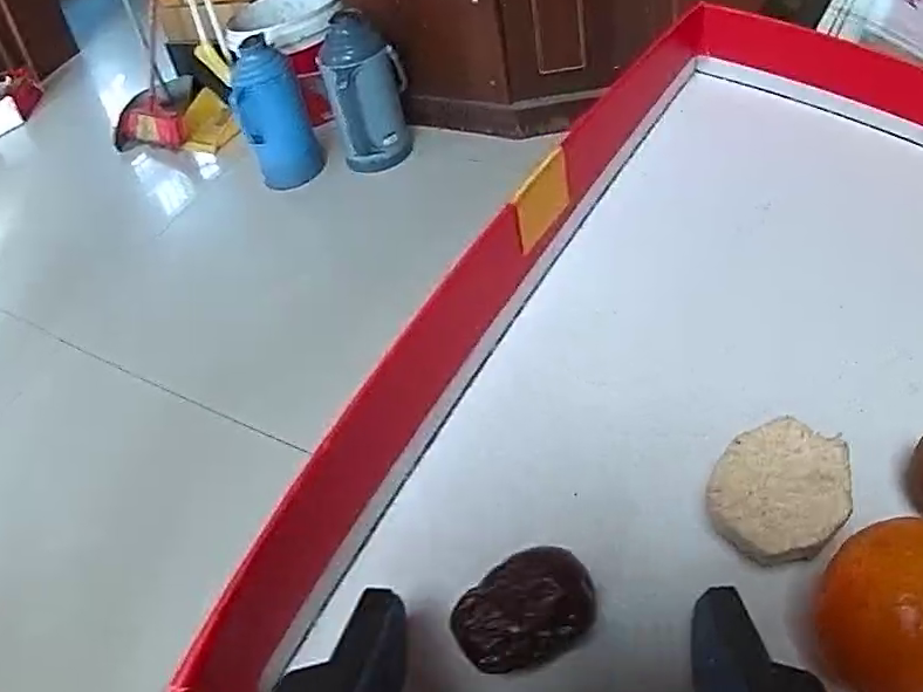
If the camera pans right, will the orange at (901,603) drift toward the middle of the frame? yes
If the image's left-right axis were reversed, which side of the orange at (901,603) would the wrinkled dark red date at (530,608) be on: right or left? right
